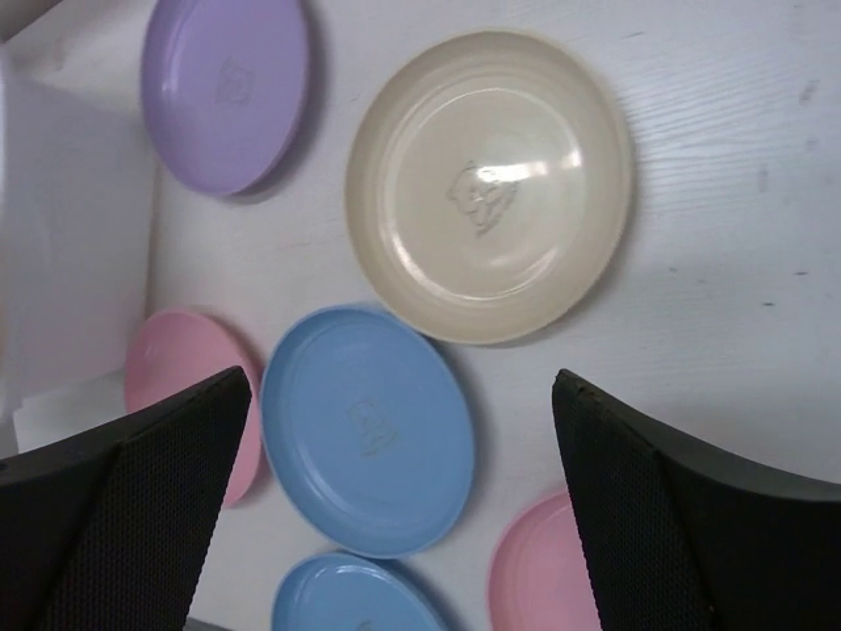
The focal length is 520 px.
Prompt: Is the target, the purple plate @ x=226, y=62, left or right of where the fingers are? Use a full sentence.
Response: With the gripper as reference, the purple plate @ x=226, y=62 sits to the left.

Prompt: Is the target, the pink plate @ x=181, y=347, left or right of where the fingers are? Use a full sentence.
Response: With the gripper as reference, the pink plate @ x=181, y=347 sits to the left.

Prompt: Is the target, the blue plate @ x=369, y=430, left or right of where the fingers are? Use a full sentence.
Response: With the gripper as reference, the blue plate @ x=369, y=430 sits to the left.

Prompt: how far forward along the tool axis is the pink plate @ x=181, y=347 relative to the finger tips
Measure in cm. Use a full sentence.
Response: The fingertips would draw even with the pink plate @ x=181, y=347 after a forward move of 22 centimeters.

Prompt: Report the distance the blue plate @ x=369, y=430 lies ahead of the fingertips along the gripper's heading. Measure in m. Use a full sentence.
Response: Only counting the approach direction, the blue plate @ x=369, y=430 is forward of the fingertip plane by 0.11 meters.

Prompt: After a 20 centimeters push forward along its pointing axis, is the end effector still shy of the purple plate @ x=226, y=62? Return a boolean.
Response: True

